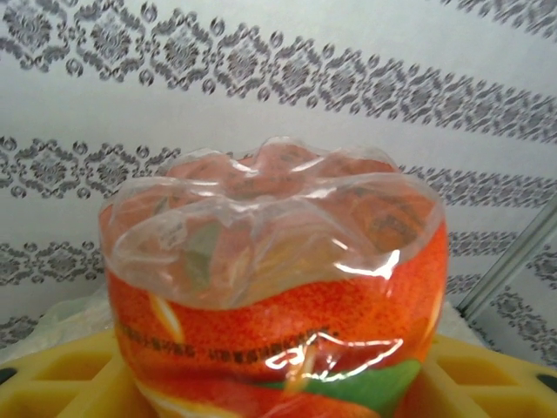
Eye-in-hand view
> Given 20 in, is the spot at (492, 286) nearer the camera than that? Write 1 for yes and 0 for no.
0
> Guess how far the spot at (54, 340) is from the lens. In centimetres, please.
25.3 cm
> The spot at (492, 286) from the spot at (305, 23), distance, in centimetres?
77.3 cm
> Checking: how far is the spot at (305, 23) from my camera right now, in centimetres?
33.6 cm
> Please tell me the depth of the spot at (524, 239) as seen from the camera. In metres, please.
0.738 m
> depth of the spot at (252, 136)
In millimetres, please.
396 mm
